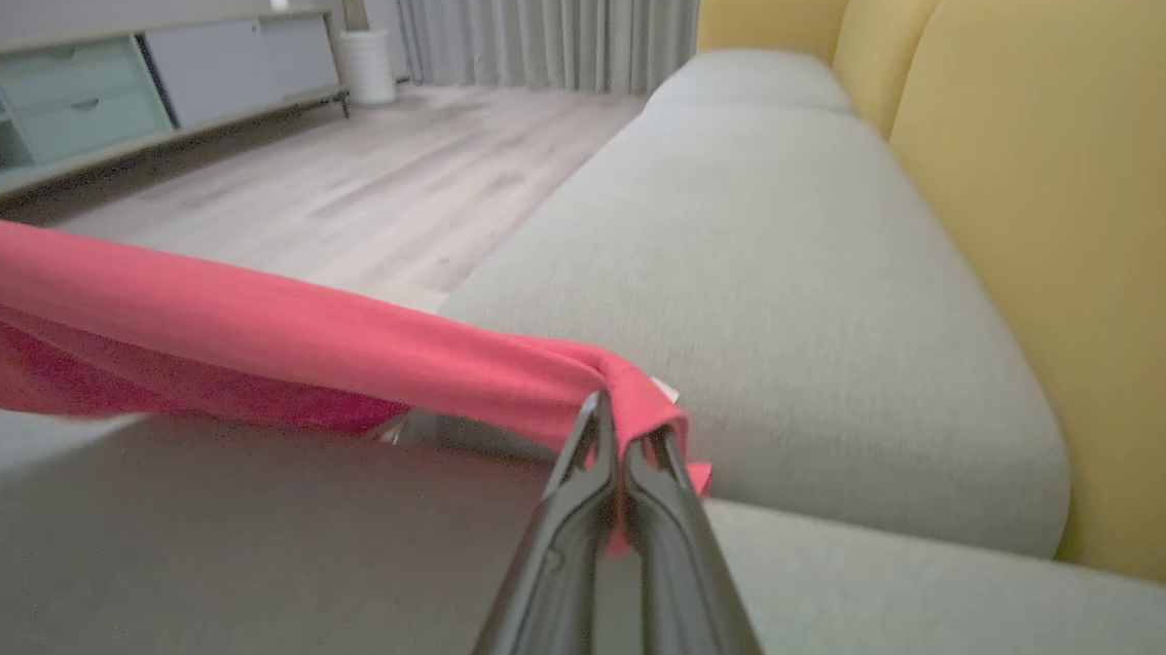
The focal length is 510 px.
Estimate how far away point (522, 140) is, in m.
2.215
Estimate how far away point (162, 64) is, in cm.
167.3
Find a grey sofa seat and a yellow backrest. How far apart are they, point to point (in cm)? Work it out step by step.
Grey sofa seat: at (734, 254), depth ≈ 50.7 cm
Yellow backrest: at (1082, 131), depth ≈ 46.0 cm
Gap across the image ≈ 34.0 cm
Depth gap = 50.7 - 46.0 = 4.7 cm
Straight-line distance = sqrt(gap across the image^2 + depth gap^2) = sqrt(34.0^2 + 4.7^2) = 34.3 cm
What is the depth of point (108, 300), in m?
0.188
